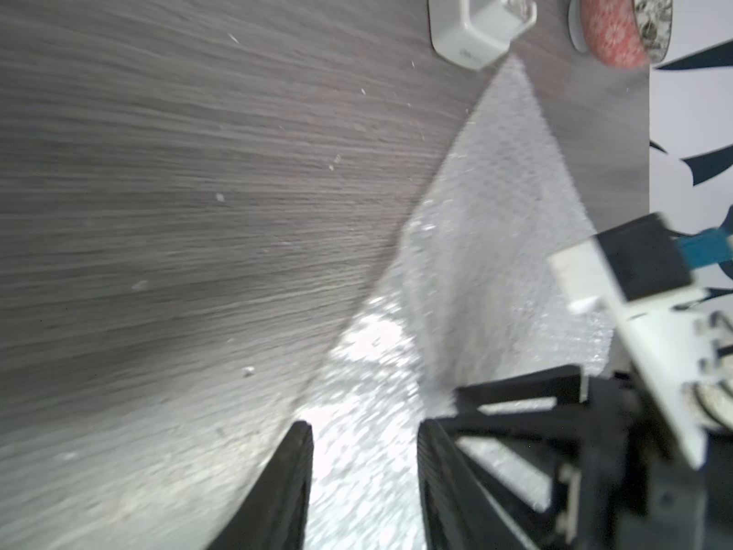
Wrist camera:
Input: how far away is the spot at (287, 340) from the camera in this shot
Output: The spot at (287, 340) sits about 0.141 meters away.
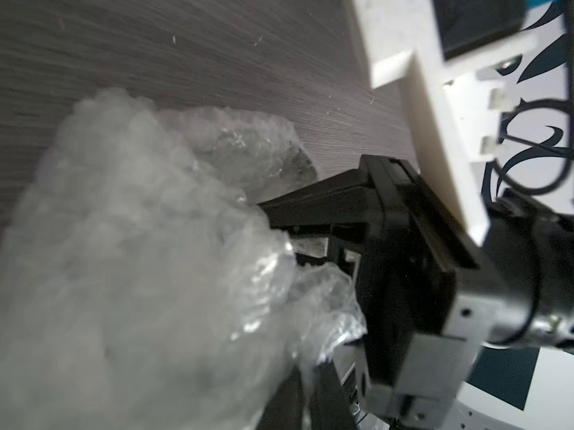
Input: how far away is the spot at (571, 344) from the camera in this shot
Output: The spot at (571, 344) sits about 0.098 meters away.
